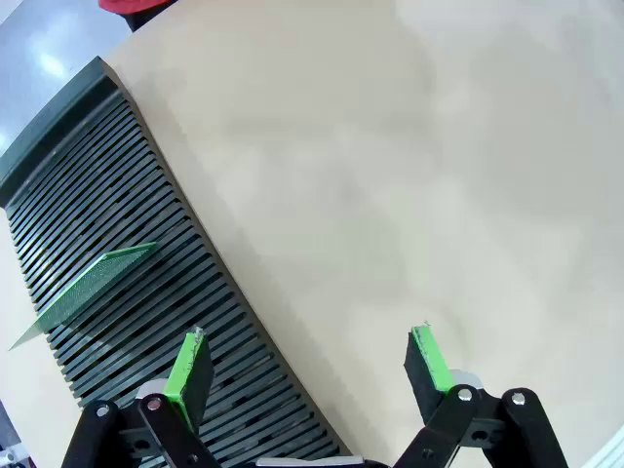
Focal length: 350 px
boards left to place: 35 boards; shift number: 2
Query: What distance is the PCB near (89, 285) from the camera at in centimetres?
Result: Around 21.4cm.
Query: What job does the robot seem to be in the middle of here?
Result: It seems to be handling a thin green board in a dark slotted rack.
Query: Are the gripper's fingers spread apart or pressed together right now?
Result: The gripper is open.
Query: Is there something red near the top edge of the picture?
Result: Yes, part of a red object shows at the top edge.
Query: Estimate the camera's range to point (379, 370). In centimetres, please.
Result: Around 23.4cm.
Query: does point (582, 79) exceed 10cm in distance from the camera
Reply YES or NO.
Result: YES.
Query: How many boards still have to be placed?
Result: There are 35 boards left to place.
